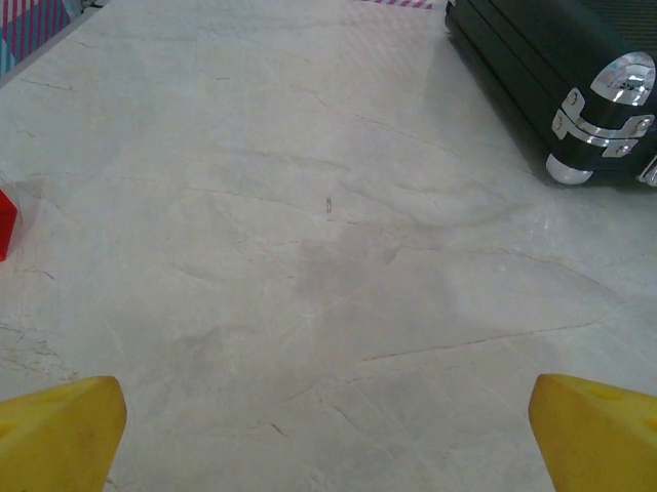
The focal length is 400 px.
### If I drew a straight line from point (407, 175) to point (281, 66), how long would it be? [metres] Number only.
0.138

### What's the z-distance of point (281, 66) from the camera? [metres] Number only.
0.290

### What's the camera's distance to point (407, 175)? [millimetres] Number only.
220

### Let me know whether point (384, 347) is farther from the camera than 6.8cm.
Yes

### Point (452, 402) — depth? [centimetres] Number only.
14.5

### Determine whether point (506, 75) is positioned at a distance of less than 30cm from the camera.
Yes

